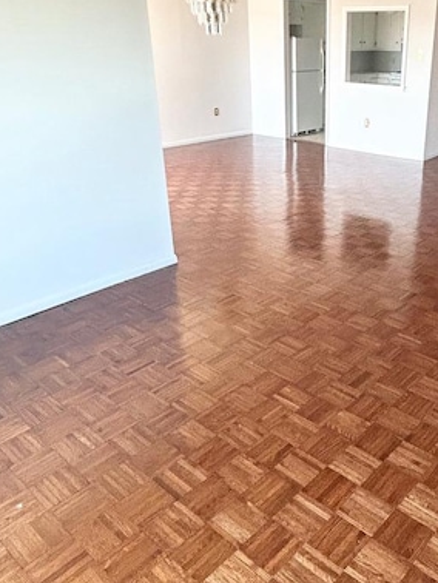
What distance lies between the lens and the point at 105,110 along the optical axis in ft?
10.3

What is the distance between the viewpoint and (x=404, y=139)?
20.6 feet

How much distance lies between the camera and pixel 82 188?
3.22 m

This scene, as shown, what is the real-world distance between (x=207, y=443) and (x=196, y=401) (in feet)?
0.88

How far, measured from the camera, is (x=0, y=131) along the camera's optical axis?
2833 mm

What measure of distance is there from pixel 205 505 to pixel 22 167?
2.00 m

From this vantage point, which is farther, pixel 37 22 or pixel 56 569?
pixel 37 22

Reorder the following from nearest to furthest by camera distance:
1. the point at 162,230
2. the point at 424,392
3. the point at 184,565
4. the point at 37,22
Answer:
the point at 184,565, the point at 424,392, the point at 37,22, the point at 162,230

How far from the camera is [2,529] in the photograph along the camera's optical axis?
6.19 ft

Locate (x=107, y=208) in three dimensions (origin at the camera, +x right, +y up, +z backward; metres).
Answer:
(-0.63, 0.52, -3.37)

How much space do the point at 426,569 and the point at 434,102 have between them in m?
5.82

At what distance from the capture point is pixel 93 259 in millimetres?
3410

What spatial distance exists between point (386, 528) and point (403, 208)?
11.5 feet

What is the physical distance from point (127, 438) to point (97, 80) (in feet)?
6.48

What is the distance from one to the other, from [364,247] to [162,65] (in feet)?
14.2

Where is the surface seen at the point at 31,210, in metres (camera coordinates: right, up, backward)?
(-0.95, 0.45, -3.07)

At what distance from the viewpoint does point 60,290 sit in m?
3.33

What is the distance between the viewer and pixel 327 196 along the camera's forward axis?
16.5ft

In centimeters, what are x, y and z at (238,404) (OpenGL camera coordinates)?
(11, -47, -228)

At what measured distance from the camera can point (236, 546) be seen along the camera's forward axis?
5.50 ft

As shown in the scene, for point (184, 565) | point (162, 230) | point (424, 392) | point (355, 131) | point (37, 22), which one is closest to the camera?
point (184, 565)

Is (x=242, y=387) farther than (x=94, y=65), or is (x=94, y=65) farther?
(x=94, y=65)

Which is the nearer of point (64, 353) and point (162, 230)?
point (64, 353)
